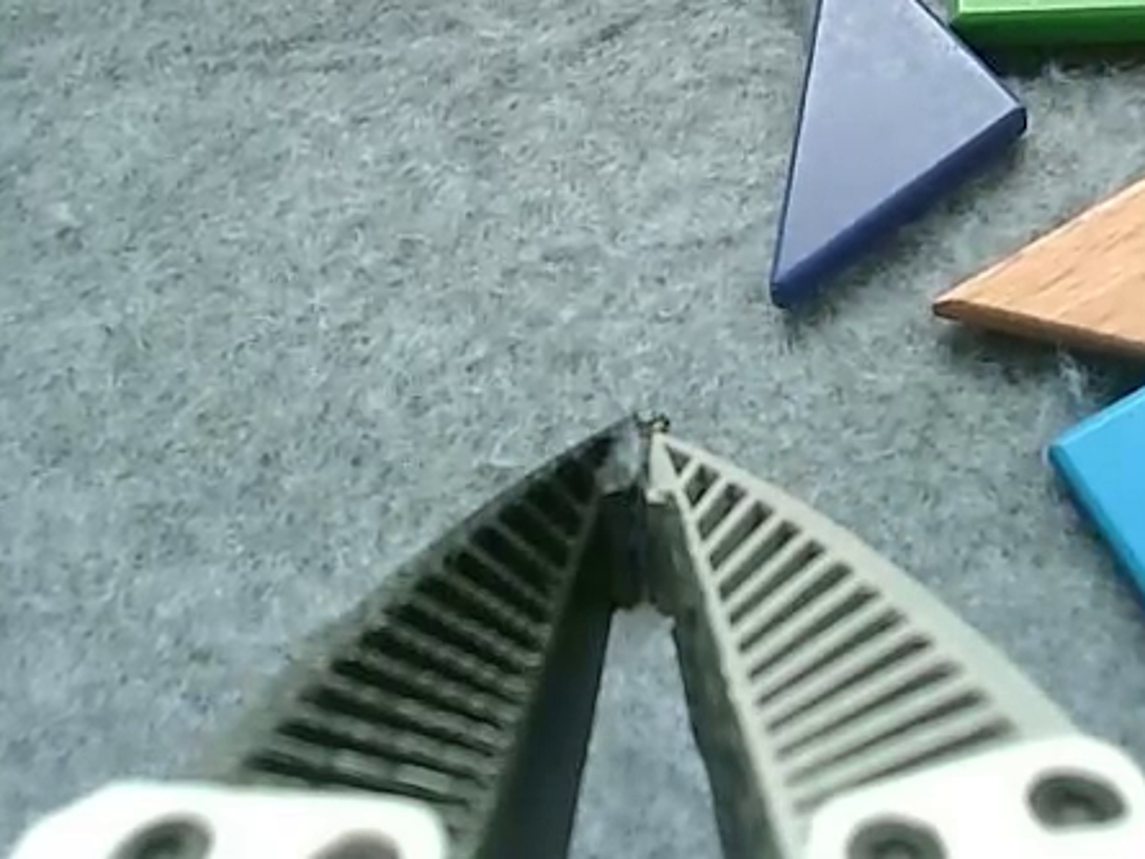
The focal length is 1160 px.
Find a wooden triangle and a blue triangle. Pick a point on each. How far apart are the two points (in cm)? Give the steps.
Wooden triangle: pixel (1112, 281), depth ≈ 15.6 cm
Blue triangle: pixel (906, 114), depth ≈ 17.2 cm
Offset in the image plane ≈ 3.5 cm
Depth offset = 17.2 - 15.6 = 1.6 cm
Straight-line distance = √(offset in the image plane² + depth offset²) = √(3.5² + 1.6²) = 3.8 cm
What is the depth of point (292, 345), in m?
0.196
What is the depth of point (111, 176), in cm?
22.0
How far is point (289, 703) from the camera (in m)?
0.087
